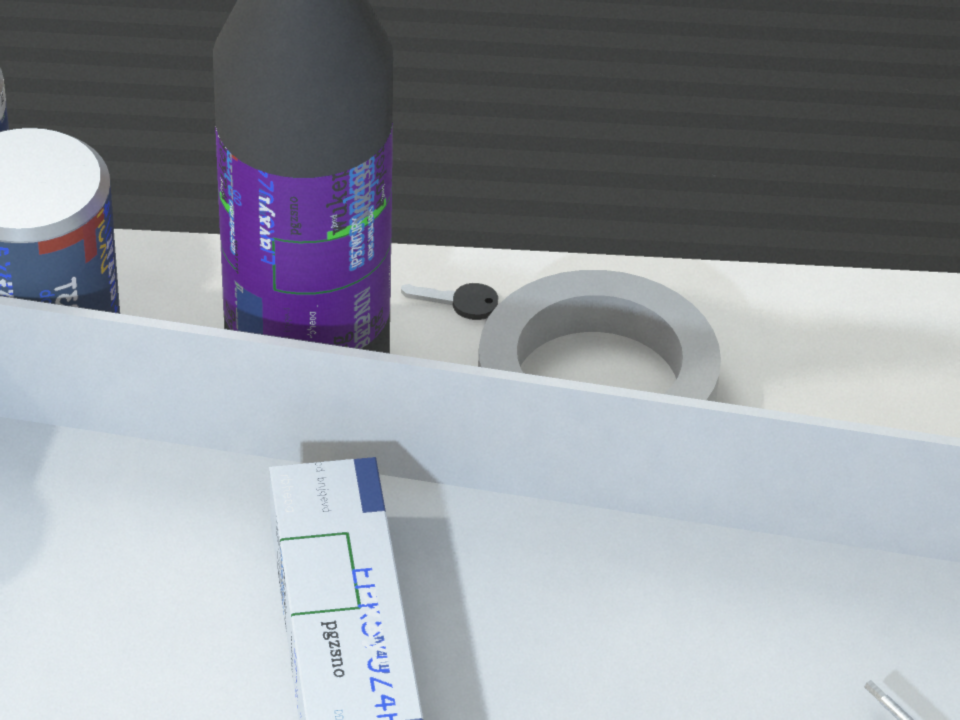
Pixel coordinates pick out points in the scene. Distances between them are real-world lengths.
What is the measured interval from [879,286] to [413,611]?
1.003 ft

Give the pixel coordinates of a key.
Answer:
(461, 299)

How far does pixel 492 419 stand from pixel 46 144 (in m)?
0.234

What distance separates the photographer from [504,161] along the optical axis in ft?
9.257

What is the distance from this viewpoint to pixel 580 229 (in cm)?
275.9

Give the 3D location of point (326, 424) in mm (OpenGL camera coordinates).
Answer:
(-68, -29, -1351)

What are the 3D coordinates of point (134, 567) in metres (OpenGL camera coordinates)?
(-0.150, -0.090, -1.325)

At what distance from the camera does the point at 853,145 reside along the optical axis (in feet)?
9.356

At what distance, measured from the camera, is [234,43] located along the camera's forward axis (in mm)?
1266

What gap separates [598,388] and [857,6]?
1.757 metres

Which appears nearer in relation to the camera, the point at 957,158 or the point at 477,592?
the point at 477,592

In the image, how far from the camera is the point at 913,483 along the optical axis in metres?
1.311

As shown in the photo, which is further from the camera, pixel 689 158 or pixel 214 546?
pixel 689 158

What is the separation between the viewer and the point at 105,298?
1.371 meters

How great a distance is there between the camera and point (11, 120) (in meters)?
2.842

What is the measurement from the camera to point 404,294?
57.18 inches

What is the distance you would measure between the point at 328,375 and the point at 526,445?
0.092 meters

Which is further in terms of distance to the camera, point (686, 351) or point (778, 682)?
point (686, 351)
